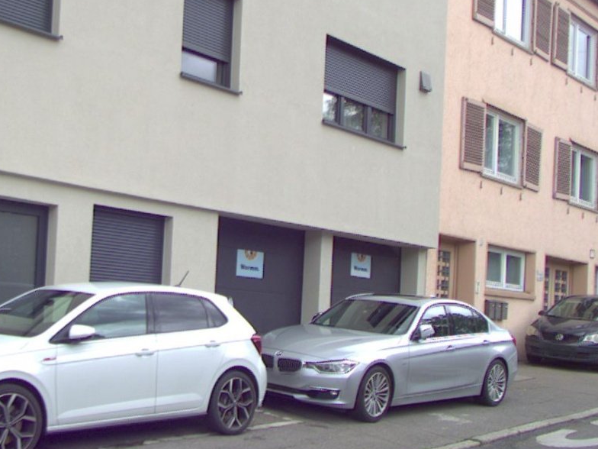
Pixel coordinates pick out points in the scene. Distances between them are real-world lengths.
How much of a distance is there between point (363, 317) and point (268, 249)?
5.85ft

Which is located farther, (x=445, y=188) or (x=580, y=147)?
(x=580, y=147)

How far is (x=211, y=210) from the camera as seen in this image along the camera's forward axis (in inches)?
408

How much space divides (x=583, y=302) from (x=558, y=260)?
5.50ft

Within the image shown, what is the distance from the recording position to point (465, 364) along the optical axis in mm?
10401

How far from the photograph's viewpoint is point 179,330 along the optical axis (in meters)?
7.60

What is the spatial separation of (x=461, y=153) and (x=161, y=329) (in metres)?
10.2

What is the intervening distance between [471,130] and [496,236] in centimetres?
223

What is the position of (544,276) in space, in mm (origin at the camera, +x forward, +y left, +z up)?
(18613, -5321, -1154)

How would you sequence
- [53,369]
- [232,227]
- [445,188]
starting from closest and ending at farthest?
[53,369] < [232,227] < [445,188]

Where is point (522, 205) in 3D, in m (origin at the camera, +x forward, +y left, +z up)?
(17.84, -4.63, 0.35)

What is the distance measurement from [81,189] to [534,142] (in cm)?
1213

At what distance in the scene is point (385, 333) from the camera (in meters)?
9.84

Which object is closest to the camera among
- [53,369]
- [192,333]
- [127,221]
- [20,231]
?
[53,369]

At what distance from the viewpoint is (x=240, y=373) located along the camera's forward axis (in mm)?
7529

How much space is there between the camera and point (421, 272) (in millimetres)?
14773

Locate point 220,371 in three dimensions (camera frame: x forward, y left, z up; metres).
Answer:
(7.35, 0.76, -1.38)

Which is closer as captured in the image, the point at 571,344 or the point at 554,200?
the point at 571,344

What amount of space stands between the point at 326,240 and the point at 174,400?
19.8 ft

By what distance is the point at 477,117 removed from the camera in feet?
53.5

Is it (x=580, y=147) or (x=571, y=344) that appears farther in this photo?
(x=580, y=147)

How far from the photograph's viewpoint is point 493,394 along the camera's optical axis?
10944mm

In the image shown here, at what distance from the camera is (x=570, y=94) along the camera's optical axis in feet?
65.1
